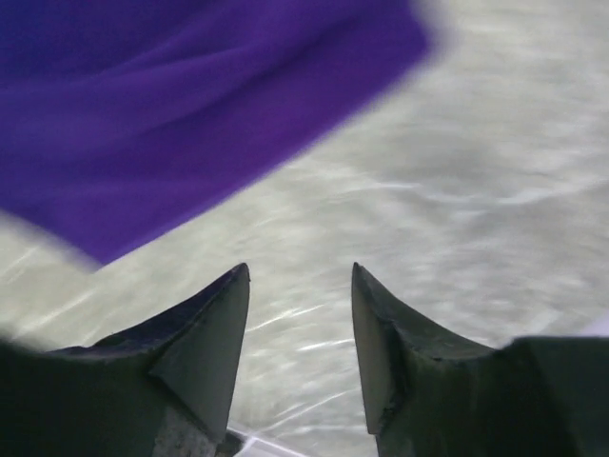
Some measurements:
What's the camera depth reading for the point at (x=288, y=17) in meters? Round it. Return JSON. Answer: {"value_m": 0.20}
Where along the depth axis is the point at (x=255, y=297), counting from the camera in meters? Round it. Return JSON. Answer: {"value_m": 0.31}
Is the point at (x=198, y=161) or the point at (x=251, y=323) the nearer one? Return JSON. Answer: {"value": "point at (x=198, y=161)"}
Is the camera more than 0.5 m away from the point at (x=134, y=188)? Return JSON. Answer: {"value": false}
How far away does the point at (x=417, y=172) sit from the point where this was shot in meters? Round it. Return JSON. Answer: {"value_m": 0.25}
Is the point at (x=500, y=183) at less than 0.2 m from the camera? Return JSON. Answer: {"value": false}
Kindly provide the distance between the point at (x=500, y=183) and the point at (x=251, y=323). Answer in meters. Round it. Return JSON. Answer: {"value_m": 0.23}
